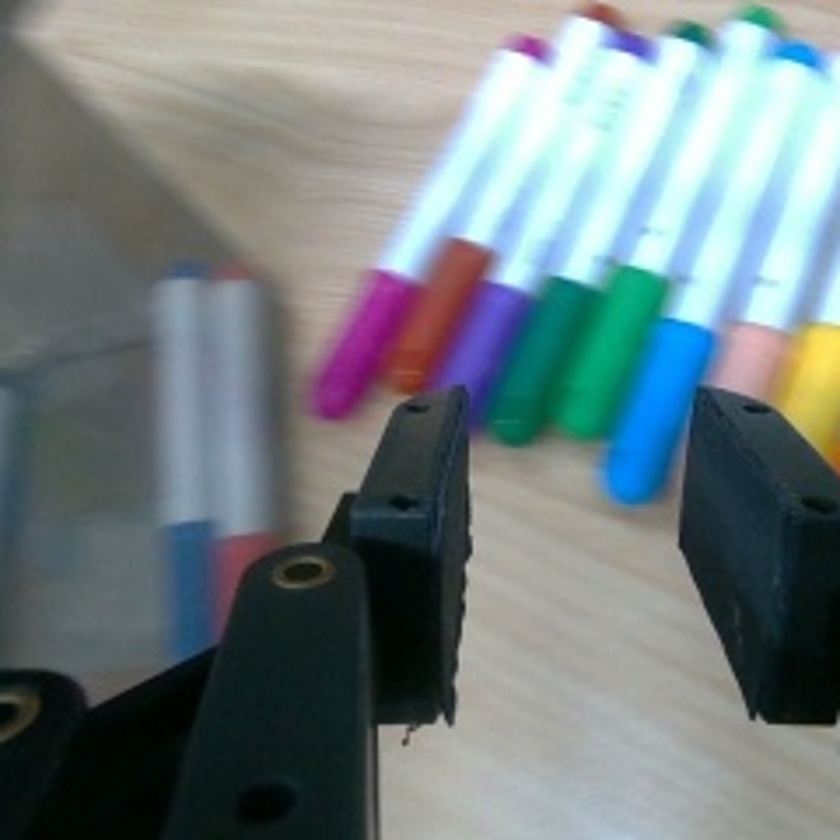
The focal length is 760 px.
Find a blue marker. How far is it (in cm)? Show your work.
Position in the image: (789, 75)
Edges: (621, 502), (803, 47)
Size in pixels = √((803 − 621)² + (502 − 47)²) = 490 px
Real size ≈ 13.3 cm
Distance = focal length × real size ÷ size in pixels = 760 × 13.3 ÷ 490 = 20.6 cm
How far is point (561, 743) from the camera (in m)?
0.187
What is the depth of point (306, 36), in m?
0.287
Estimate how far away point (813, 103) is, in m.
0.201
